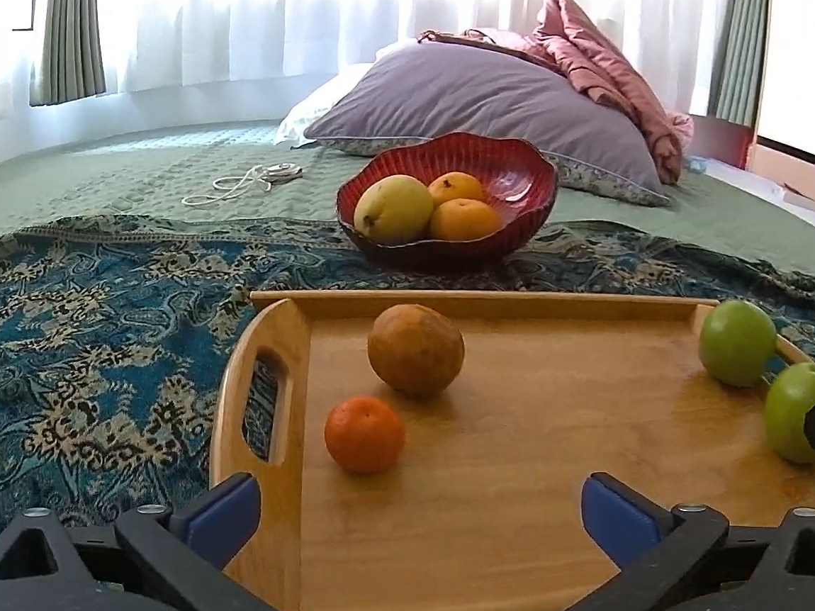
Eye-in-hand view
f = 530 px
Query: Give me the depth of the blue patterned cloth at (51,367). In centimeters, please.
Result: About 29.1 cm.
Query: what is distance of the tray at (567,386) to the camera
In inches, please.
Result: About 12.2 in.
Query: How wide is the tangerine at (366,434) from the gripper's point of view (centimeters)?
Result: About 3.6 cm.
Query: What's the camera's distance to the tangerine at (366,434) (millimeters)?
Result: About 224 mm.
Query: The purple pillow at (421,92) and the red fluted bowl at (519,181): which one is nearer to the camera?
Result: The red fluted bowl.
